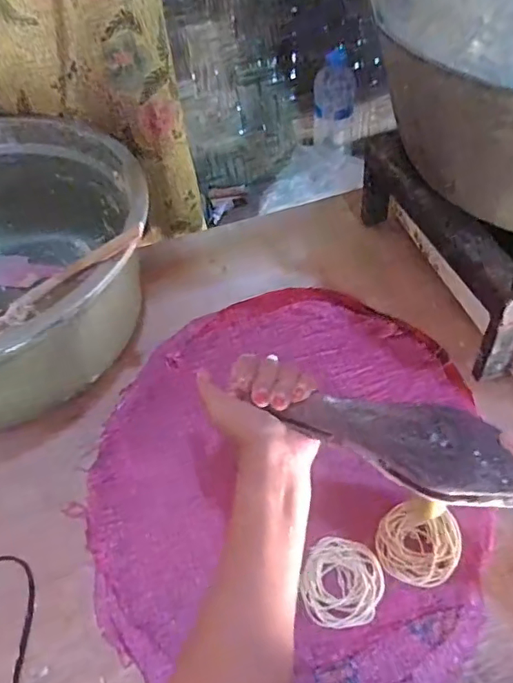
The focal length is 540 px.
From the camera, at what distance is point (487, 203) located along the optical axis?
515 mm

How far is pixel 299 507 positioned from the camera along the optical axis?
16.24 inches

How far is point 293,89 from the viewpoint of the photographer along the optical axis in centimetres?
91.2

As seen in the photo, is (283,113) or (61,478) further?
(283,113)

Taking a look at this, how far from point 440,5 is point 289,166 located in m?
0.55

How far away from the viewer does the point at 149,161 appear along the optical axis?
0.78m

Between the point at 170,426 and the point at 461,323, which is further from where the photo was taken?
the point at 461,323

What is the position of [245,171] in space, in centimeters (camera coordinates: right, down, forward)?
(-2.1, -31.2, 99.0)

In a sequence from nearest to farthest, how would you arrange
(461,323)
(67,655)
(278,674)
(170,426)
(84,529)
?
(278,674) → (67,655) → (84,529) → (170,426) → (461,323)

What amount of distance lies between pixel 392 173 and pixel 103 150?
1.156 feet

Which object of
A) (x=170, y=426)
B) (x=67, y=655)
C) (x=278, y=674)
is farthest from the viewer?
(x=170, y=426)

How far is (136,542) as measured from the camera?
0.52m

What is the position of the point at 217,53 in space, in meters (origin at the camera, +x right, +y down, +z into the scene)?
(-0.060, -0.442, 0.826)

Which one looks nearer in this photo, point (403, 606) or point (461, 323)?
point (403, 606)

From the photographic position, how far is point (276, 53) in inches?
33.73

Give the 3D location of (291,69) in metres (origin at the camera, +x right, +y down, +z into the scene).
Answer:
(0.057, -0.445, 0.882)

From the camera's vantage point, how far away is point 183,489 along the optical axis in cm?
54.4

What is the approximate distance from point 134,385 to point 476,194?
41.9cm

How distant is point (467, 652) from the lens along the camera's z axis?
44.3 centimetres

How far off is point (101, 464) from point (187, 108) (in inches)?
23.32

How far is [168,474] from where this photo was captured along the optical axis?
1.824 feet

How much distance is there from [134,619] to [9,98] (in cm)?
63.0

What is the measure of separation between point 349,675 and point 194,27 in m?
0.83
